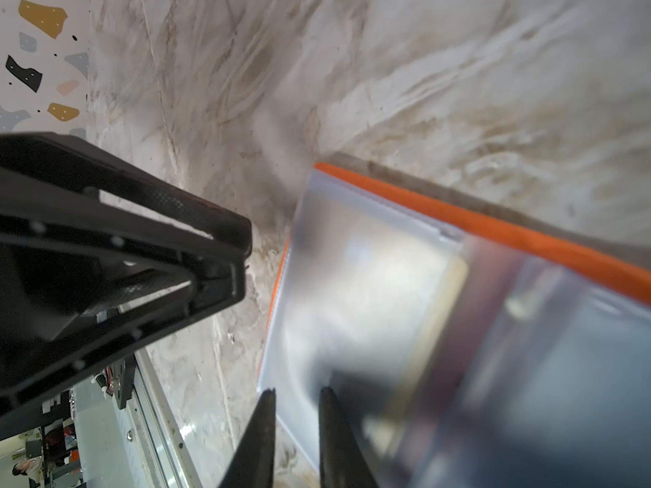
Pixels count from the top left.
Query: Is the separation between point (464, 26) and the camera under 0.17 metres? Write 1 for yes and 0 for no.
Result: 1
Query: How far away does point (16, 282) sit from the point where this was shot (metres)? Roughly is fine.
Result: 0.07 metres
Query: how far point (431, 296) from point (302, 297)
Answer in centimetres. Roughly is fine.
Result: 5 centimetres
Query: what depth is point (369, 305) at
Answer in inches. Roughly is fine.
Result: 3 inches
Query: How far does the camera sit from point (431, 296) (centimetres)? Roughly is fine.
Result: 8 centimetres
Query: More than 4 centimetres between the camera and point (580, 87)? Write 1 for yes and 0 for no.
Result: 1
